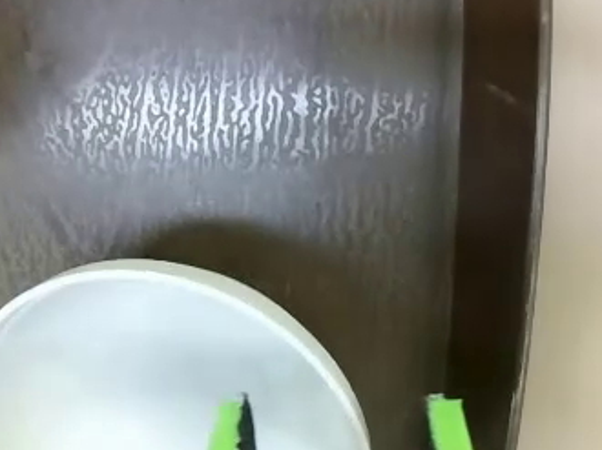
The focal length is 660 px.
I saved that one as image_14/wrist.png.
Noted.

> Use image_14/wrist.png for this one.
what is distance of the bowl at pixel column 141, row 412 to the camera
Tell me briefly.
Looks like 17.8 cm.
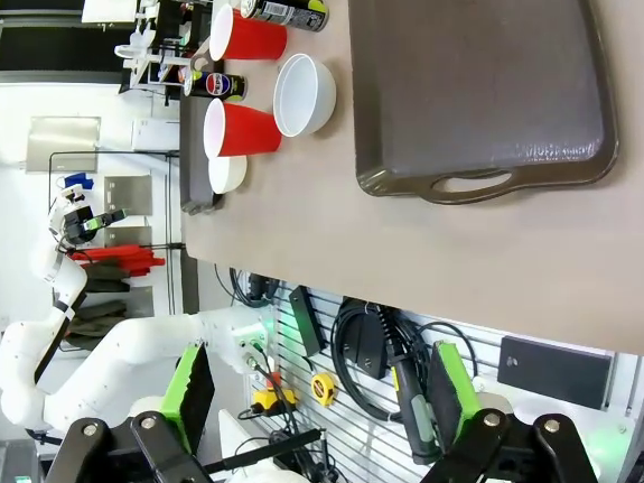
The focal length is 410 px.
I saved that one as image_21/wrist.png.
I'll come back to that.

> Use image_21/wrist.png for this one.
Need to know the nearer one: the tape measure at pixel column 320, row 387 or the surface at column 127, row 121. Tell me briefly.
The tape measure at pixel column 320, row 387, by the look of it.
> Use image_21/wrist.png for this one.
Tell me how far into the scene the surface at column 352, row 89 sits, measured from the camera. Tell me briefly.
Around 49.2 cm.
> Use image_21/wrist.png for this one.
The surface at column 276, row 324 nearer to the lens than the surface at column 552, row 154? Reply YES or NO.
NO
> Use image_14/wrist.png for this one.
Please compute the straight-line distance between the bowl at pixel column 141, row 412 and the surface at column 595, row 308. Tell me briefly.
Somewhere around 13.9 cm.
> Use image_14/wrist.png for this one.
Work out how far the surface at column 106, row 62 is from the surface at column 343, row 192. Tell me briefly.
roughly 8.0 cm
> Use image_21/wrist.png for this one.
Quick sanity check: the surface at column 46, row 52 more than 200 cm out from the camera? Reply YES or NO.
YES
